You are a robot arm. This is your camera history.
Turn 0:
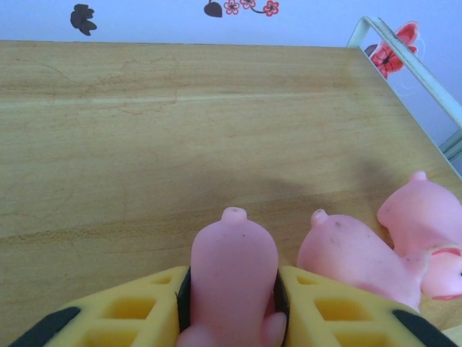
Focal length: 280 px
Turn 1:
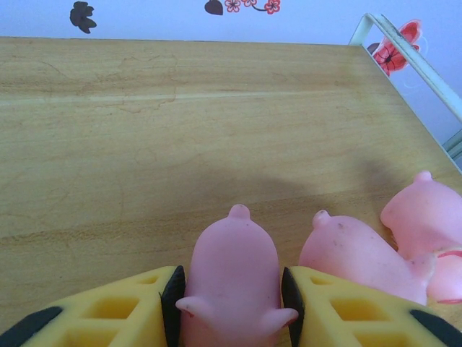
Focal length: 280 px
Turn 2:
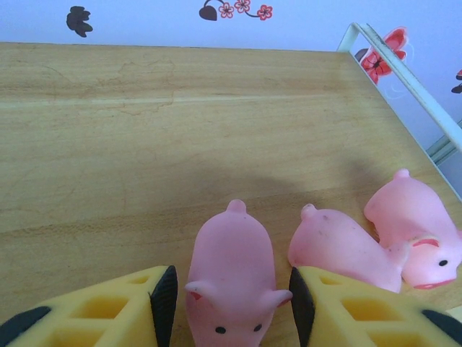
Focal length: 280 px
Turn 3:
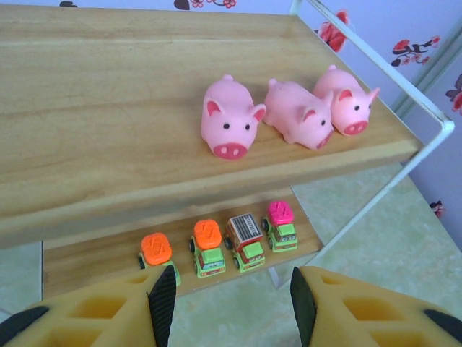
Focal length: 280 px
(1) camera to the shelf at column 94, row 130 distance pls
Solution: 15.4 centimetres.
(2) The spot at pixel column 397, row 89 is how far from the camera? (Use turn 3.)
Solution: 69.0 centimetres.
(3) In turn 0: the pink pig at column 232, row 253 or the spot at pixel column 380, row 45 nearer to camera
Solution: The pink pig at column 232, row 253.
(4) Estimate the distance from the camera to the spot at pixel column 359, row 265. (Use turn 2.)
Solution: 9.7 centimetres.
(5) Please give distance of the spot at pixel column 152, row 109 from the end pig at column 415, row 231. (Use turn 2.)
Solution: 13.8 centimetres.
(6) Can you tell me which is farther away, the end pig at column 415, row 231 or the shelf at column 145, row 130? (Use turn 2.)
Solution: The shelf.
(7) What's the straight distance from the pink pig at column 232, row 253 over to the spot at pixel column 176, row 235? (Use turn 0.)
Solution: 3.8 centimetres.
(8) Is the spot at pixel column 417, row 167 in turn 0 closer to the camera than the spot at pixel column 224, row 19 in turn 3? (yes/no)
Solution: Yes.
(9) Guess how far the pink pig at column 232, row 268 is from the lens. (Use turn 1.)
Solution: 8.2 centimetres.
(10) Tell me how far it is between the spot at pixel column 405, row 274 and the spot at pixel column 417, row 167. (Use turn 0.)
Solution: 8.9 centimetres.
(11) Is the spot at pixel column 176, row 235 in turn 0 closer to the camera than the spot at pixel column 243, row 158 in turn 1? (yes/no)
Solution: Yes.
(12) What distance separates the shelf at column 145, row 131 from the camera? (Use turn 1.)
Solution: 13.7 centimetres.
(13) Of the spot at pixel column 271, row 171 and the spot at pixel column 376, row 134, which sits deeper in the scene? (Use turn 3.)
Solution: The spot at pixel column 376, row 134.
